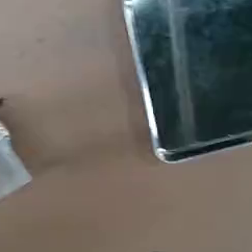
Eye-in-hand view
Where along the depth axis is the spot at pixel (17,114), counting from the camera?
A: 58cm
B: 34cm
A
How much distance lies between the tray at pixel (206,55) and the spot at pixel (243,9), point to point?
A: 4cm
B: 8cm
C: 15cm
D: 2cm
B
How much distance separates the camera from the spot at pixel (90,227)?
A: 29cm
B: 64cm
B
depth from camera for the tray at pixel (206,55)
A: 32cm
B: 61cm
B
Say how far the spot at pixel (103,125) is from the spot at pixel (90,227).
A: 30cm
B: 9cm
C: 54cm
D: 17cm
D
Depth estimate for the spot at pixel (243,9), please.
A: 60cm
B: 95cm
A
